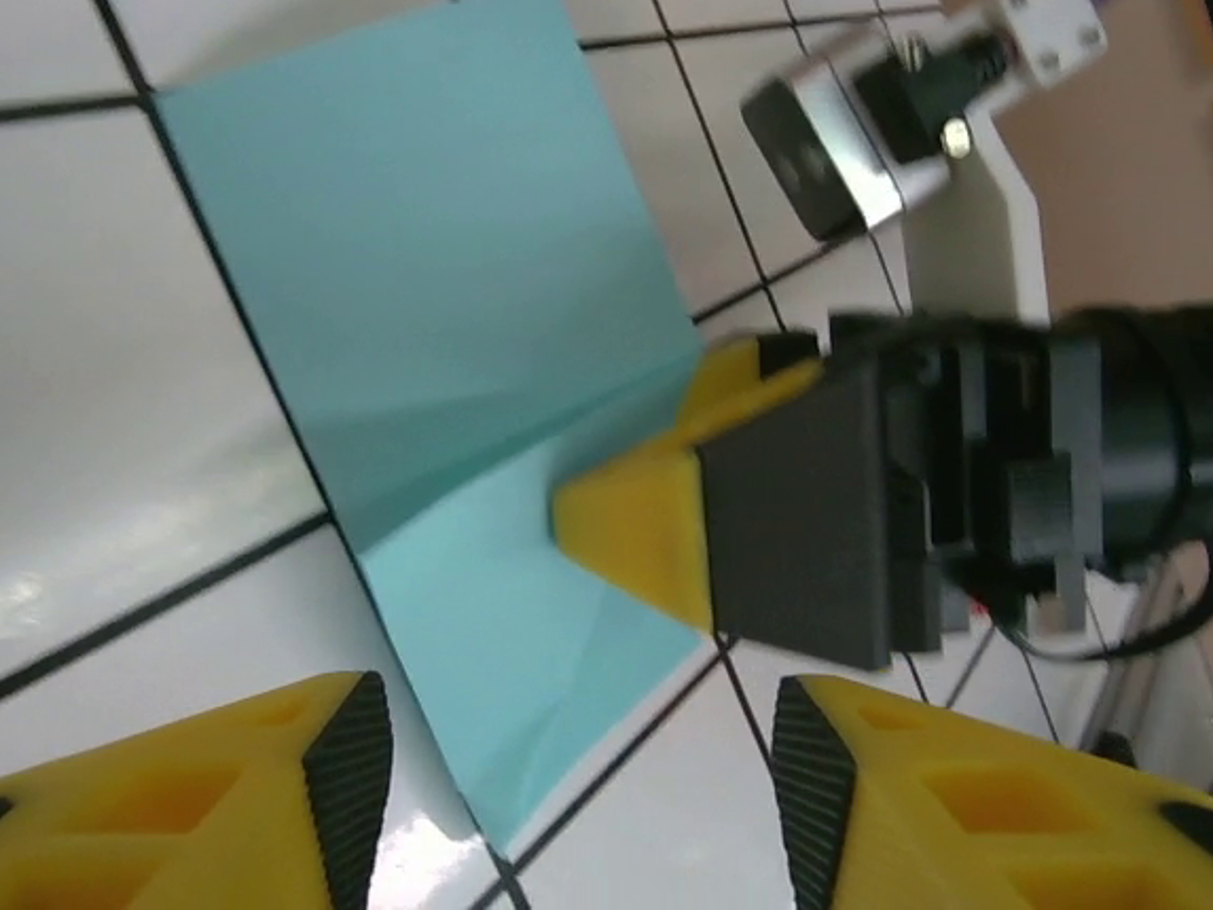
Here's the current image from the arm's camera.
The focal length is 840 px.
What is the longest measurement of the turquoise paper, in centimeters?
19.9
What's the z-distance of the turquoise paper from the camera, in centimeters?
22.0
